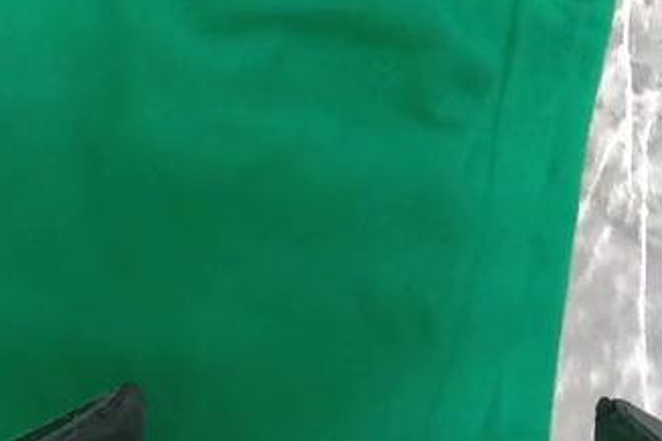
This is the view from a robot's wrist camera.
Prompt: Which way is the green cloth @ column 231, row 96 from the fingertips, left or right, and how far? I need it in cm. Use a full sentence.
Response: The horizontal offset in the image from the tool tip to the green cloth @ column 231, row 96 is 3.8 cm to the left.

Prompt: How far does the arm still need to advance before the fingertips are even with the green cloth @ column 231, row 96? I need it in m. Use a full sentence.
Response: Depth-wise, along the approach, the green cloth @ column 231, row 96 lies in front of the fingers by 0.091 m.

